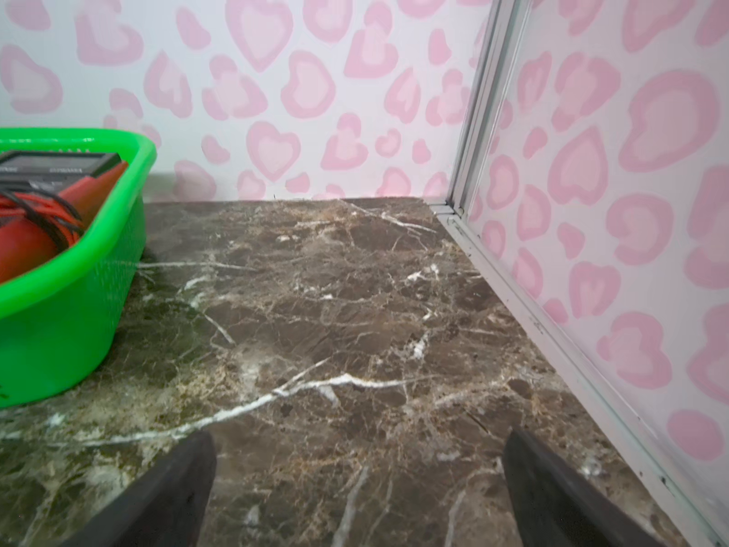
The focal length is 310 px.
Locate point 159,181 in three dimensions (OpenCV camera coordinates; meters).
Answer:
(-0.288, -0.120, 0.422)

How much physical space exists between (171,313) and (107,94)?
291 mm

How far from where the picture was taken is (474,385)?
23.1cm

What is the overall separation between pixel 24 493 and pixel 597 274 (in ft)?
1.510

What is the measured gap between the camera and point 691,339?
0.813 feet

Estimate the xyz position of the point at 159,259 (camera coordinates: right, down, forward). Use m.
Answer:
(-0.212, -0.013, 0.311)

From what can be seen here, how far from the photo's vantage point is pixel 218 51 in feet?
1.183

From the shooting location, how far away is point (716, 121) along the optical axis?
0.228 m

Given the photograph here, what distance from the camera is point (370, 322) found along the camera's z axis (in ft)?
0.885

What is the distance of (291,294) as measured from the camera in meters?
0.288

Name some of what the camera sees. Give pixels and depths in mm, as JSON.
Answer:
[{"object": "worktop", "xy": [349, 309], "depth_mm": 281}]

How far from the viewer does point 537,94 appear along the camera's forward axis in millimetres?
379

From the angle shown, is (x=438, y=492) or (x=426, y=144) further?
(x=426, y=144)

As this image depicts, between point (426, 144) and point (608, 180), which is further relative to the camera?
point (426, 144)

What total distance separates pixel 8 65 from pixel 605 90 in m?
0.628

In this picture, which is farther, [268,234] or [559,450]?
[268,234]

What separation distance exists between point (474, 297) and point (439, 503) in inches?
7.11

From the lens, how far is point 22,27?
31.4 cm
